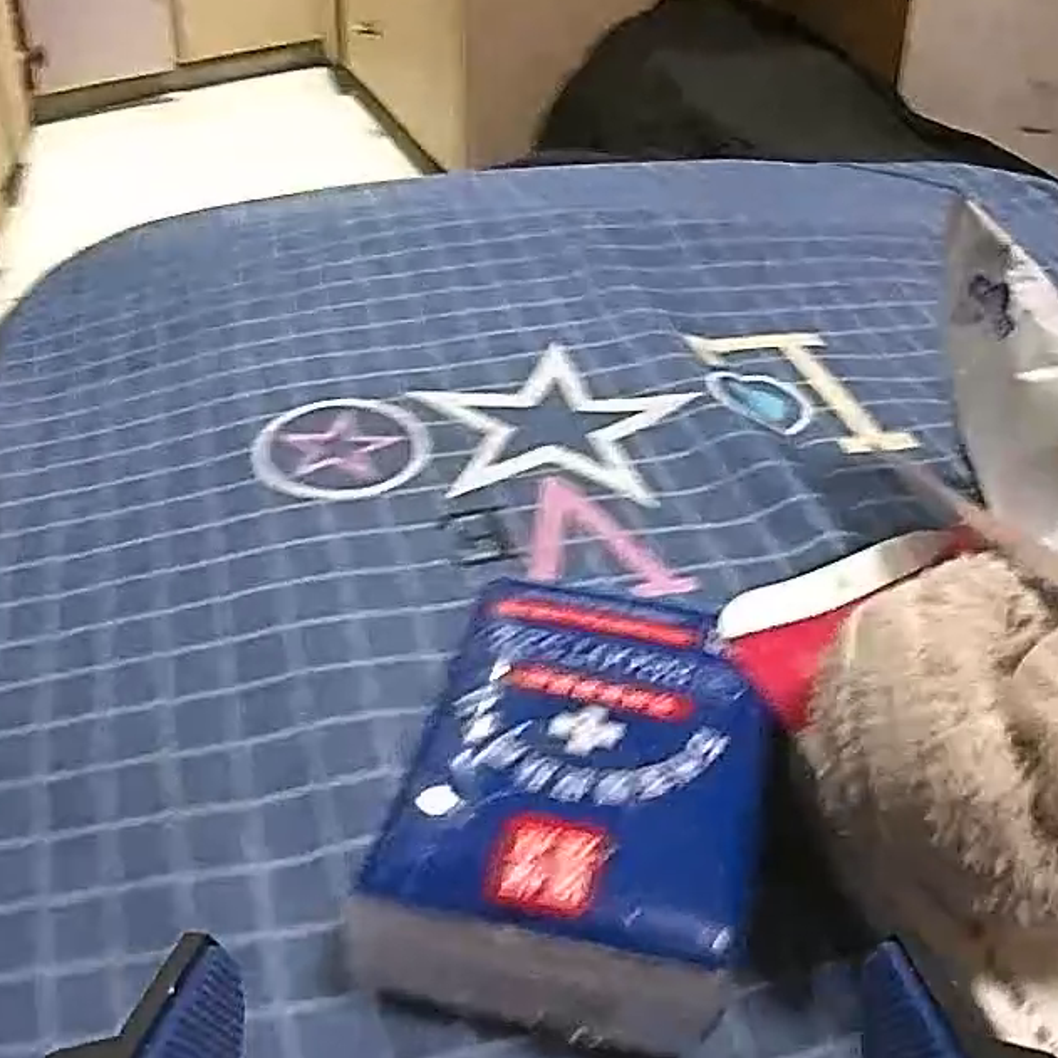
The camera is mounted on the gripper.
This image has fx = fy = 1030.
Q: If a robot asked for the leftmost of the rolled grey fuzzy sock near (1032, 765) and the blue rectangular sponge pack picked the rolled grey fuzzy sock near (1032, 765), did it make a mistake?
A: Yes
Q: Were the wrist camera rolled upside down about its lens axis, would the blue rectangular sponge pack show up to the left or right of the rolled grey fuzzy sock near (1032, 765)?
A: Right
